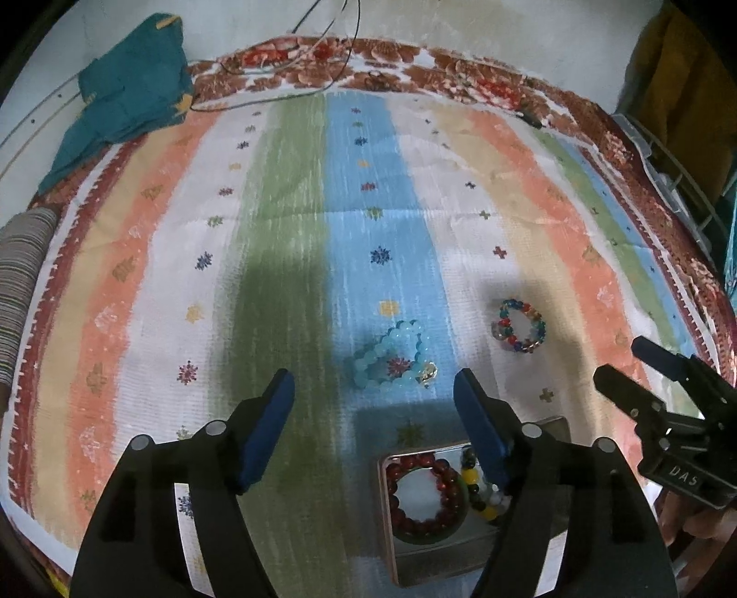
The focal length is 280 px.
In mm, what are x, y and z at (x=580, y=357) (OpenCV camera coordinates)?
(239, 62, 260)

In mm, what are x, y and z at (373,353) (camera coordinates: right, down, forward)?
(0, 43, 240)

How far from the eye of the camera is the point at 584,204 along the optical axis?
429mm

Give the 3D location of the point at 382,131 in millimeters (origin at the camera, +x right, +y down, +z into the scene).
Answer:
(16, -296, 421)

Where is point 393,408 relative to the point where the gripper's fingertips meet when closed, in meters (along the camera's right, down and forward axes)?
(0.017, 0.051, 0.091)

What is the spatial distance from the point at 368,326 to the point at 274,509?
0.583ft

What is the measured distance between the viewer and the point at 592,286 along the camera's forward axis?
0.319 m

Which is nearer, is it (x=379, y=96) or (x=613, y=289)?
(x=613, y=289)

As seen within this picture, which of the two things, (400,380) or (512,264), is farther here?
(512,264)

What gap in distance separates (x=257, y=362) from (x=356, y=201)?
0.218m

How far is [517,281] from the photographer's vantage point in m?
0.297

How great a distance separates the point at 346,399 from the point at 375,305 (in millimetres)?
92

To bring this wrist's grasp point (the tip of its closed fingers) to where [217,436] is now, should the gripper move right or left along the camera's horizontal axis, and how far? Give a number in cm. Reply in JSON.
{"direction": "left", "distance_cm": 4.7}

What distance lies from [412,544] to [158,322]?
30.4 centimetres

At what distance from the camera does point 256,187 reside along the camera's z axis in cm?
32.2

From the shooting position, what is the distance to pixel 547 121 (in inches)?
24.02

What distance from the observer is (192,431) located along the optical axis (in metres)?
0.180

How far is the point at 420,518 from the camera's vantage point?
0.173m

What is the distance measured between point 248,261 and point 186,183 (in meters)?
0.199

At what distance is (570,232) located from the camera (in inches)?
14.22

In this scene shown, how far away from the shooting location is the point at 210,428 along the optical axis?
0.073 meters

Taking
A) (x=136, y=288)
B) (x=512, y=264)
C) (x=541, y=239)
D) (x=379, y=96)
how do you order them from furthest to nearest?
(x=379, y=96)
(x=541, y=239)
(x=512, y=264)
(x=136, y=288)

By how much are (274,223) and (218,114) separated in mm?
384

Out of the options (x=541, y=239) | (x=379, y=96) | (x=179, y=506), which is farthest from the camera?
(x=379, y=96)

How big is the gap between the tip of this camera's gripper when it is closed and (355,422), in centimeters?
10.0

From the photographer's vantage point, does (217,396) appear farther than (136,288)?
No

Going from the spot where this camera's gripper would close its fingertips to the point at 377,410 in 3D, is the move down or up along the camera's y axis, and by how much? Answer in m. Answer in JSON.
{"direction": "down", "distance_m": 0.051}
